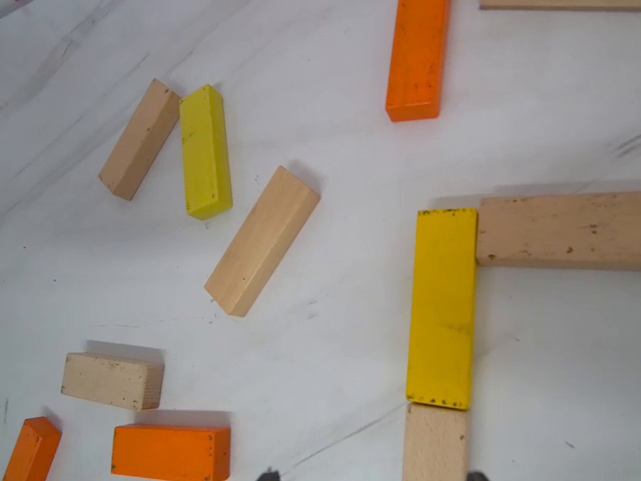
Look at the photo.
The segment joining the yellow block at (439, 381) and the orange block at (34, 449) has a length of 12.3 in.
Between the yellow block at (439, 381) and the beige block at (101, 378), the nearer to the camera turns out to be the yellow block.
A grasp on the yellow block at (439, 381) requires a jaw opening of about 1.1 in.
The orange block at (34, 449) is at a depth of 10.6 in.
